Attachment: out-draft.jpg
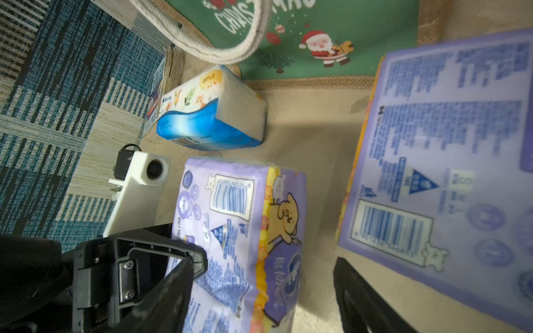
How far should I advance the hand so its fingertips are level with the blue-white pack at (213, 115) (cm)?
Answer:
13.2 centimeters
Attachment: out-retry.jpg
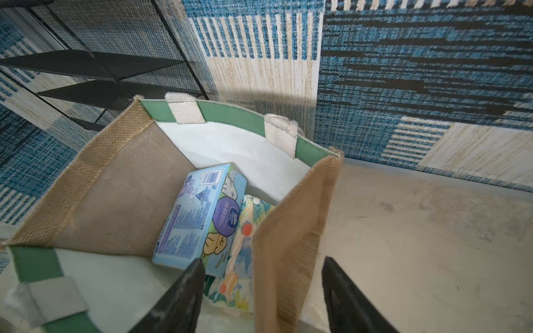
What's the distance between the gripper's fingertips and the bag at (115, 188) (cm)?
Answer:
22.5 centimeters
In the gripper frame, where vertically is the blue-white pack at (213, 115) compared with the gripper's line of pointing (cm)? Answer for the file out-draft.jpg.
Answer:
4.4 centimeters up
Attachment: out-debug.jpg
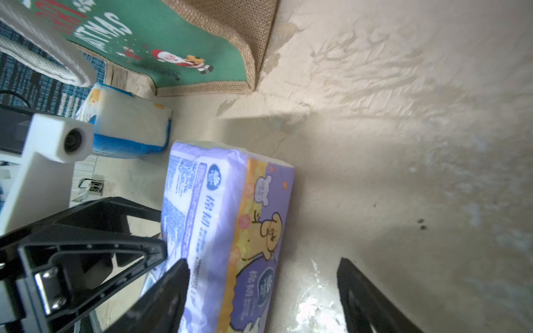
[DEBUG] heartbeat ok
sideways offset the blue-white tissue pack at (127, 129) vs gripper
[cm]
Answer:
17.8 centimeters left
